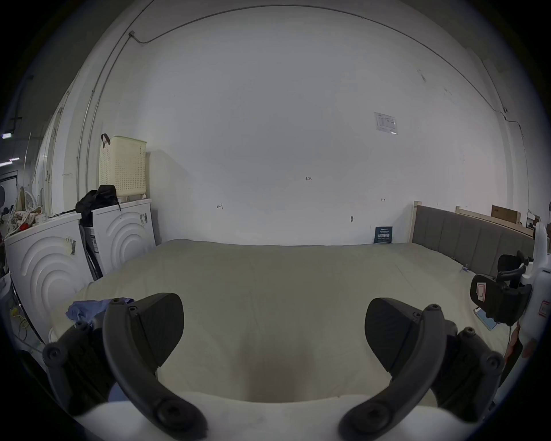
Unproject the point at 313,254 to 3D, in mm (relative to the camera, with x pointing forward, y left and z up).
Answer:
(938, -223, -200)

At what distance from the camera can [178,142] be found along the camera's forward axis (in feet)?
3.47

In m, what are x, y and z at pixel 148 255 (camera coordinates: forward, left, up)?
(0.818, 0.812, -0.218)

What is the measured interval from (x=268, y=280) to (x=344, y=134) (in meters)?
1.09

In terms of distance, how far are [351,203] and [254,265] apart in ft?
2.64

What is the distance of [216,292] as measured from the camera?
55.2 centimetres

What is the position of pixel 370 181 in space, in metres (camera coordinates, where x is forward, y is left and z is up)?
(1.064, -0.703, 0.294)

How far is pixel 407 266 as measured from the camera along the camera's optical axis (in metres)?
0.66

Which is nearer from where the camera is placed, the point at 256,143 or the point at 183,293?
the point at 183,293

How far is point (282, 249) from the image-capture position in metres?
1.04

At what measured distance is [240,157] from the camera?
107.0 centimetres

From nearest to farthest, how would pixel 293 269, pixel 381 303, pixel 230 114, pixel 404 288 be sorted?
1. pixel 381 303
2. pixel 404 288
3. pixel 293 269
4. pixel 230 114

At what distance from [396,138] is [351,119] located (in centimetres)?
41.9

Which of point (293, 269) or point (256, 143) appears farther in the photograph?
point (256, 143)

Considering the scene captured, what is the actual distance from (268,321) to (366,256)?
2.331ft

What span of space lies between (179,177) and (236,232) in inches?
25.33

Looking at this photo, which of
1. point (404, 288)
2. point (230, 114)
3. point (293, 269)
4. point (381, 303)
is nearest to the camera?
point (381, 303)

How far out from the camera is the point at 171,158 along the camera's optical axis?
3.564 ft

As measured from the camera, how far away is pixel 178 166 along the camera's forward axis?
109.9 centimetres

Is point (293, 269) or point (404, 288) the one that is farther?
point (293, 269)

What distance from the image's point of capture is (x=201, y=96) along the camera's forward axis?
0.97 meters

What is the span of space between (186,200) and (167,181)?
0.25 m

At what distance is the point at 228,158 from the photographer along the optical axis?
1074 mm
